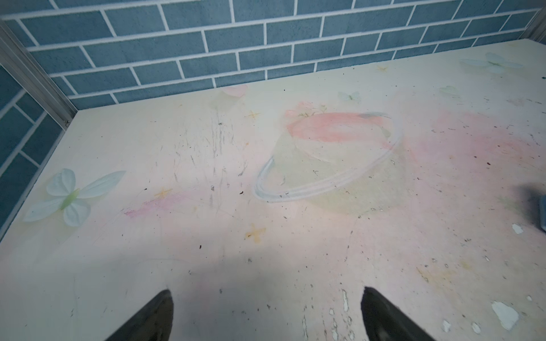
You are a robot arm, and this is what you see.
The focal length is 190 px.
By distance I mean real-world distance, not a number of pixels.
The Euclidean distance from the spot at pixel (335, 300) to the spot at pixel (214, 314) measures 11 cm.
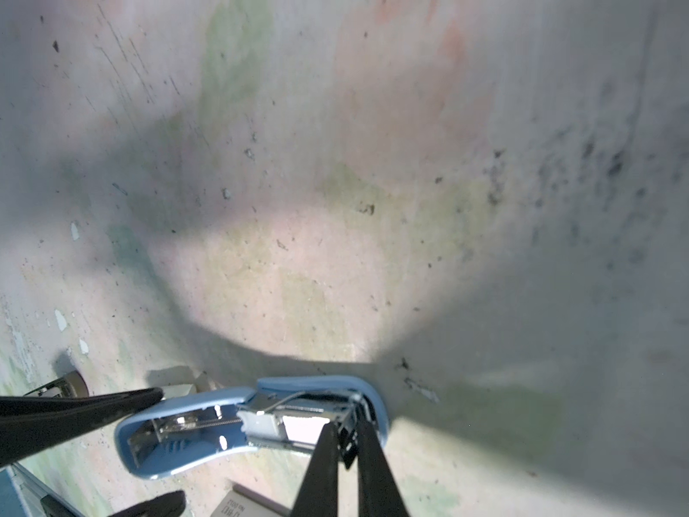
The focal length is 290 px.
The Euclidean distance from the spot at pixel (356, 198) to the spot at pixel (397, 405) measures 7 cm.
